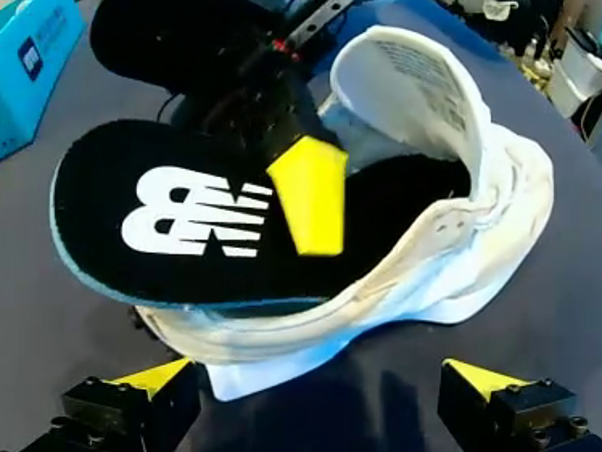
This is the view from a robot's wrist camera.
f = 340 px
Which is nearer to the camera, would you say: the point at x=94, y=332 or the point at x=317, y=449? That would be the point at x=317, y=449.
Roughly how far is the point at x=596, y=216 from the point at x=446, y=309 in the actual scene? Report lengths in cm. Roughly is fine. 22 cm or so.
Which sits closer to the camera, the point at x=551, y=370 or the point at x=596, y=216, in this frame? The point at x=551, y=370 is closer.
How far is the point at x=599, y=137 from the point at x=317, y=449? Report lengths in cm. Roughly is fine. Estimated: 81 cm.
